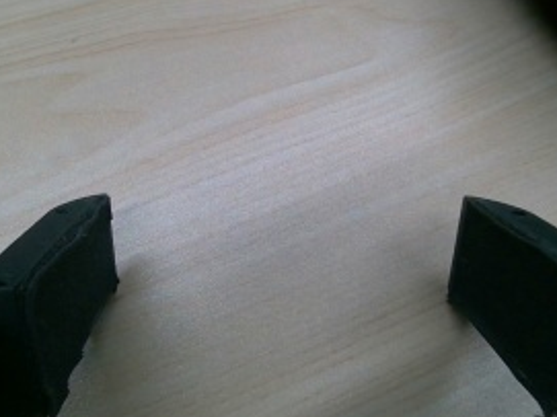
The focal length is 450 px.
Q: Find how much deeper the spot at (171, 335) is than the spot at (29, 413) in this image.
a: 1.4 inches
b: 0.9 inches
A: a
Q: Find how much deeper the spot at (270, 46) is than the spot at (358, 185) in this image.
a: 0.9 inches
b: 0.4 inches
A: a
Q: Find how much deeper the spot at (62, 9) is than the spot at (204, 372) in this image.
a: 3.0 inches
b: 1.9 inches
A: b
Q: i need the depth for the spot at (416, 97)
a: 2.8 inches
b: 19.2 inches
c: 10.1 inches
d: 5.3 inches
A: d
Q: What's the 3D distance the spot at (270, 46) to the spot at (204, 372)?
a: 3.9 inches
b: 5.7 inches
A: a
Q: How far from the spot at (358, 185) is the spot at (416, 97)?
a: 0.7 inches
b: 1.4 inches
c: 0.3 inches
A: b
